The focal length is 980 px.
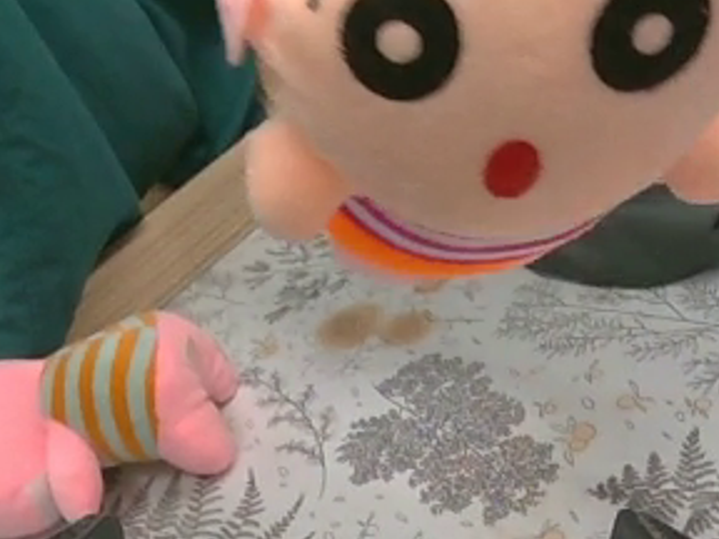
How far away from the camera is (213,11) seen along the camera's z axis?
2.761 ft

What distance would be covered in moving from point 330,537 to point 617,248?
202 millimetres

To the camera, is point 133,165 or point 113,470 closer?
point 113,470

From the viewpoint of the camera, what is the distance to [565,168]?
0.189 m

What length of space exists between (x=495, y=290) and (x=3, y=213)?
27.4cm

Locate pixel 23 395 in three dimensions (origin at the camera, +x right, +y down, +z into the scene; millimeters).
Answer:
(-174, 65, 505)

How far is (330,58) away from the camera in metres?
0.183

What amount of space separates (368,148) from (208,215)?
0.505m

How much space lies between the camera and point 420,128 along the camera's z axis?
0.605 feet

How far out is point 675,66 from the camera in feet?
0.586

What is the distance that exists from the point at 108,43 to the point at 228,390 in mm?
243

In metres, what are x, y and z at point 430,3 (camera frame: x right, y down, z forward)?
(0.012, -0.044, 0.173)

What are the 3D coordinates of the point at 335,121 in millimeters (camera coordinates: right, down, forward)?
(-4, -28, 192)

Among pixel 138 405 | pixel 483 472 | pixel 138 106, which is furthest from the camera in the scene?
pixel 138 106

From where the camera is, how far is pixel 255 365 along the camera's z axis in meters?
0.576

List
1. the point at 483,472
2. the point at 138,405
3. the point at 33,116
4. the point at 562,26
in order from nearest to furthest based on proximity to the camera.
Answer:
the point at 562,26 → the point at 483,472 → the point at 138,405 → the point at 33,116

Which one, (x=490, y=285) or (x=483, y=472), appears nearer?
(x=483, y=472)

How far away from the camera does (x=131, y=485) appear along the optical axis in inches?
20.85

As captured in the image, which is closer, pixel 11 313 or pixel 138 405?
pixel 138 405

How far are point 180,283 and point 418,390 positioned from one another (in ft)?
0.797

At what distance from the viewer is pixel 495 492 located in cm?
42.3

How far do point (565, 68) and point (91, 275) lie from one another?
0.509 m

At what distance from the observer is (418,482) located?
1.463ft
